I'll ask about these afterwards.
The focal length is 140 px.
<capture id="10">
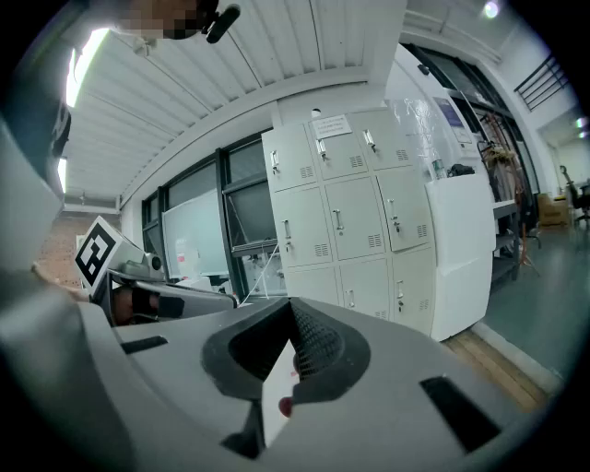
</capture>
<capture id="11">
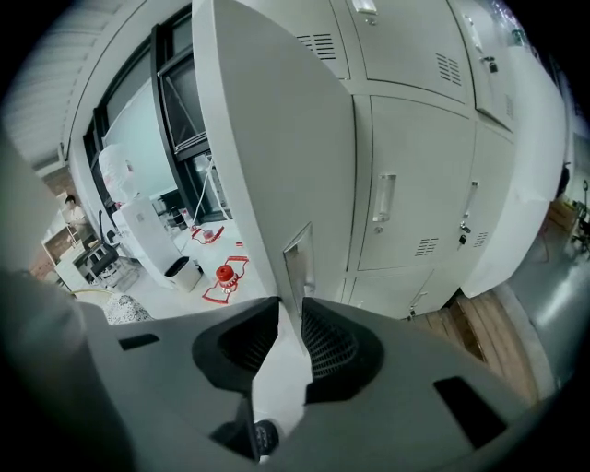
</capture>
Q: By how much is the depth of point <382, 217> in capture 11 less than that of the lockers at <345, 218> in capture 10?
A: 43.2 centimeters
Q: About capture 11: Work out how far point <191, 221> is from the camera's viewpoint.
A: 106.6 centimeters
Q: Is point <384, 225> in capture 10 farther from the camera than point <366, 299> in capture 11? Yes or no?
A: yes
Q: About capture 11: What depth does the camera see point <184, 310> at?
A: 83.4 centimeters
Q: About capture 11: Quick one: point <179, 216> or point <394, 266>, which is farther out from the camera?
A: point <179, 216>
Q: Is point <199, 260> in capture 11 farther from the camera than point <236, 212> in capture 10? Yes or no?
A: no
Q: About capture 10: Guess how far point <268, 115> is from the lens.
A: 141.8 centimeters
